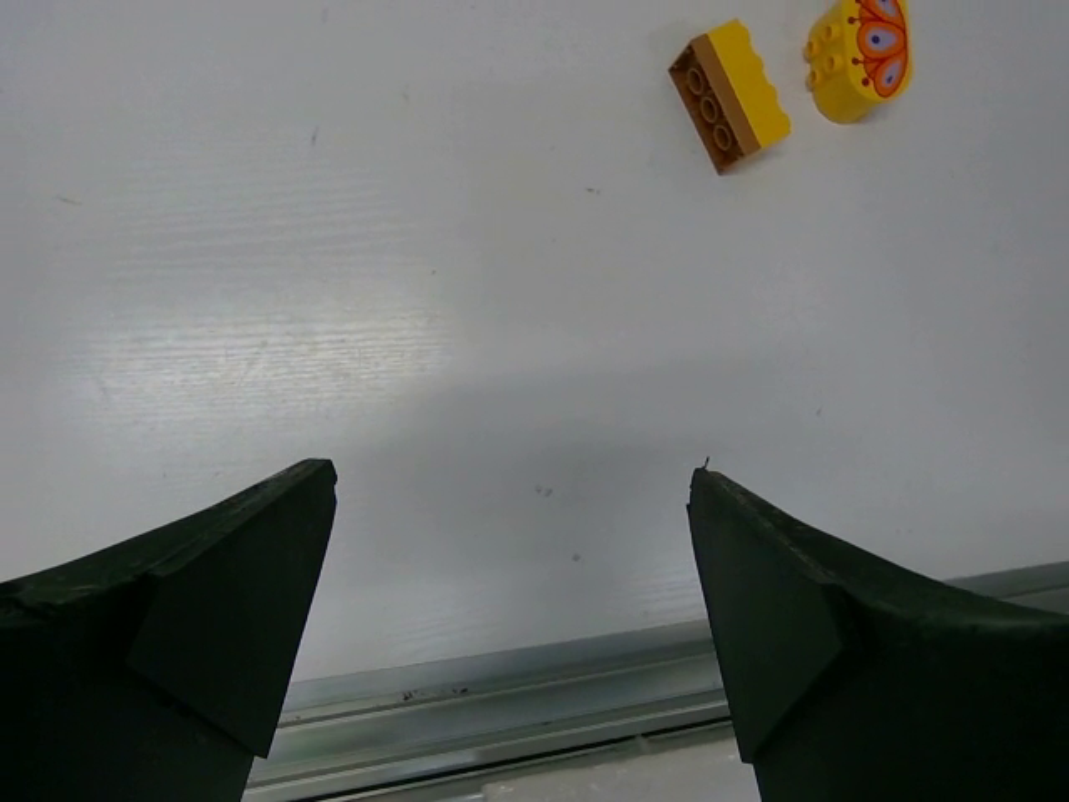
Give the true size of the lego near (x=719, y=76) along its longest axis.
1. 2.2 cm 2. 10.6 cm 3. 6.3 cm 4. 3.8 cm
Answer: 3. 6.3 cm
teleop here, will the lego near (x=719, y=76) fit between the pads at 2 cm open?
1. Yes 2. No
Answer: 2. No
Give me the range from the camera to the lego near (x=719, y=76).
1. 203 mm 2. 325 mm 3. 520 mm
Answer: 2. 325 mm
